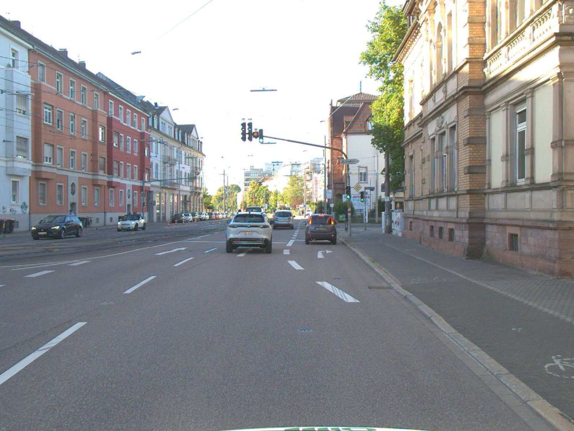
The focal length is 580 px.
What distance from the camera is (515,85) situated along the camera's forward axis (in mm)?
15277

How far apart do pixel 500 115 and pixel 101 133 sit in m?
55.9

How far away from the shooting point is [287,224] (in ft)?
166

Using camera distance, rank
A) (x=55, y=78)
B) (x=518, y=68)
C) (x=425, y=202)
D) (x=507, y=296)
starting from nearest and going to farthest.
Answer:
(x=507, y=296) < (x=518, y=68) < (x=425, y=202) < (x=55, y=78)

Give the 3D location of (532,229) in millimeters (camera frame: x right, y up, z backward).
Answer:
(6092, -337, -14208)

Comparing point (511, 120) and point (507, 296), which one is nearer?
point (507, 296)

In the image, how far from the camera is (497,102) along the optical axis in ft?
55.8

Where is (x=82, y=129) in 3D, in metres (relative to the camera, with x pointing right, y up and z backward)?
(-21.37, 8.55, -61.00)

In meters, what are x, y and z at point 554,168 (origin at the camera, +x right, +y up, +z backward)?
(6.17, 1.04, -13.24)

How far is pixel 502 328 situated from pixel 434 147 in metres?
17.3

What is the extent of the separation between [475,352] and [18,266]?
41.9 feet

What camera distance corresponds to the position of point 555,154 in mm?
13062

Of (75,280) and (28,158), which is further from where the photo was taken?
(28,158)

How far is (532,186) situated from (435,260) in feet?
12.5

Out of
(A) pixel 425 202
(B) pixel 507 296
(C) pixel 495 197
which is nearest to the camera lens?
(B) pixel 507 296

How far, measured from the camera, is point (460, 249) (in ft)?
61.9

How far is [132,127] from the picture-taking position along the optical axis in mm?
78201

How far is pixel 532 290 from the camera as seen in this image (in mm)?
10264

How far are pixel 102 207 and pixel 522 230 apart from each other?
58834mm

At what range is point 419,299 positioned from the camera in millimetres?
10046

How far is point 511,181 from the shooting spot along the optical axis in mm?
16097

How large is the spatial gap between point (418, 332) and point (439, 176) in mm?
15897

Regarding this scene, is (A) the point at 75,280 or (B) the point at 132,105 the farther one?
(B) the point at 132,105
